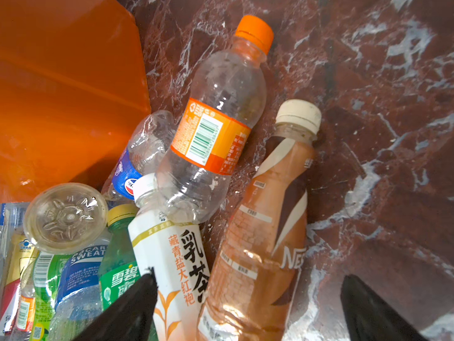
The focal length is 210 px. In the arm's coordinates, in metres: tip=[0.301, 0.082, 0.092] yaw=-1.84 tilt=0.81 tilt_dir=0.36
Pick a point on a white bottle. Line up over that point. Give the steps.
White bottle: at (172, 260)
Going straight down, the gripper lands at: (273, 264)
Error right in the picture ≈ -0.088 m
Error up in the picture ≈ -0.008 m
Picture right, in the arm's axes = (cos(yaw), sin(yaw)) = (cos(-1.84), sin(-1.84)) = (-0.266, -0.964)
Picture up, in the arm's axes = (-sin(yaw), cos(yaw)) = (0.964, -0.266)
Move = error right * picture right + error up * picture up = -0.088 * (-0.266, -0.964) + (-0.008) * (0.964, -0.266) = (0.016, 0.087) m
Target = tip + move = (0.301, 0.082) + (0.016, 0.087) = (0.317, 0.169) m
Distance to move = sqrt(0.016^2 + 0.087^2) = 0.088 m
Lined up before the move (within 0.02 m)? 0.088 >= 0.02, so no
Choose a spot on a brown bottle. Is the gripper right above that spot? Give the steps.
Brown bottle: at (262, 234)
Going straight down, the gripper lands at: (273, 264)
Error right in the picture ≈ -0.005 m
Error up in the picture ≈ 0.016 m
Picture right, in the arm's axes = (cos(yaw), sin(yaw)) = (cos(-1.84), sin(-1.84)) = (-0.266, -0.964)
Picture up, in the arm's axes = (-sin(yaw), cos(yaw)) = (0.964, -0.266)
Move = error right * picture right + error up * picture up = -0.005 * (-0.266, -0.964) + 0.016 * (0.964, -0.266) = (0.017, 0.001) m
Target = tip + move = (0.301, 0.082) + (0.017, 0.001) = (0.318, 0.083) m
Distance to move = sqrt(0.017^2 + 0.001^2) = 0.017 m
Lined up (within 0.02 m)? 0.017 < 0.02, so yes
